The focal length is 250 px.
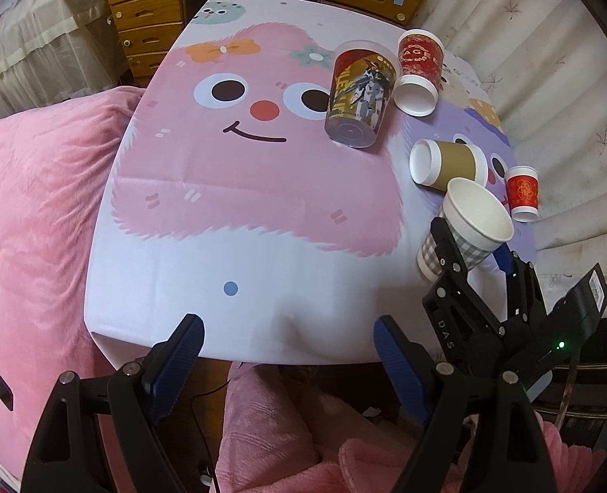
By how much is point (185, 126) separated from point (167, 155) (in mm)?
42

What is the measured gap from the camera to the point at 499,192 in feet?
1.085

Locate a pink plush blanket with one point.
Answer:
(30, 216)

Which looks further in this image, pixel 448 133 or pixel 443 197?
pixel 448 133

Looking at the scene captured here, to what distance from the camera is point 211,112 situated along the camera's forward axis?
0.251m

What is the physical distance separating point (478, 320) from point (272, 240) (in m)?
0.188

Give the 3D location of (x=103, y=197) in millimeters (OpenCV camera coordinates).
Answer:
(-215, -52, 207)

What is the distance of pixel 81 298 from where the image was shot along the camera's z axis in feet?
1.018

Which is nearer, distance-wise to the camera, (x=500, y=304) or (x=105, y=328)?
(x=105, y=328)

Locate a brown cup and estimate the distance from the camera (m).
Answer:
[449, 162], 0.238 m

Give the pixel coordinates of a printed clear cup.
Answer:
[359, 98]

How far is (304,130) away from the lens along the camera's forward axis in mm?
269

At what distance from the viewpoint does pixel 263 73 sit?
279 mm

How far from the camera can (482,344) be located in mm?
125

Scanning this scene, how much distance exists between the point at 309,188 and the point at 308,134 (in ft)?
0.226

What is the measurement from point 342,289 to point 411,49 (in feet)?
1.207

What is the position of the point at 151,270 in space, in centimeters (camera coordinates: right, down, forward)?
(-14.1, 2.3, 20.6)

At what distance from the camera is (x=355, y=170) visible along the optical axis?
27.1 centimetres

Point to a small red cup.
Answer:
[523, 193]

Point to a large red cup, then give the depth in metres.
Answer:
[418,74], 0.256 metres

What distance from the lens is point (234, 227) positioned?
23.0cm

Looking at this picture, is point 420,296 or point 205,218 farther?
point 420,296
